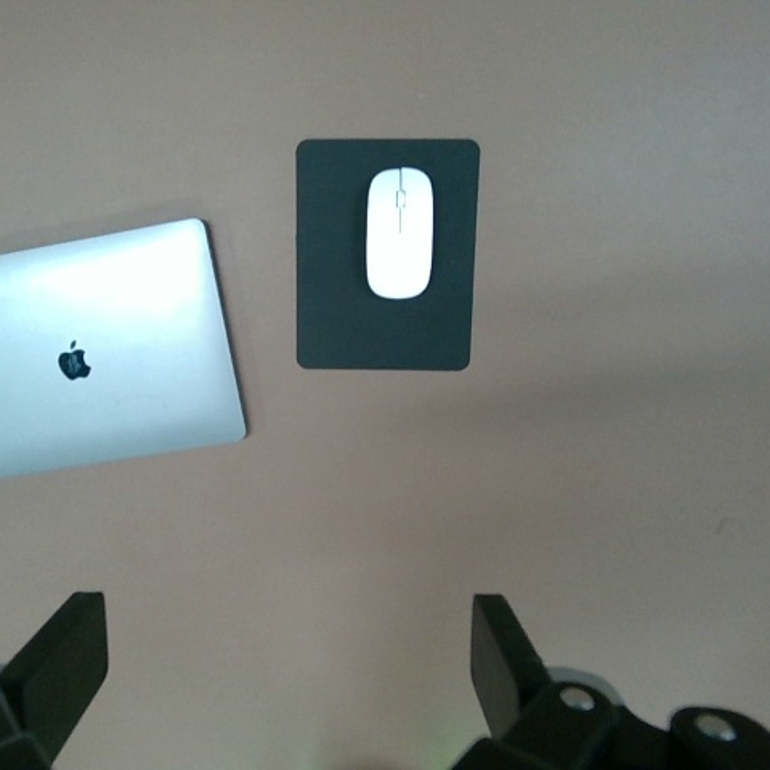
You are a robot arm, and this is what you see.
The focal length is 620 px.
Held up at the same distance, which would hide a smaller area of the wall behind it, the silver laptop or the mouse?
the mouse
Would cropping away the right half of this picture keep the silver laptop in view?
yes
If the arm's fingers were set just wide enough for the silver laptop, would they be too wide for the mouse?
yes
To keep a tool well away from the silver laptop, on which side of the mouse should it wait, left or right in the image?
right
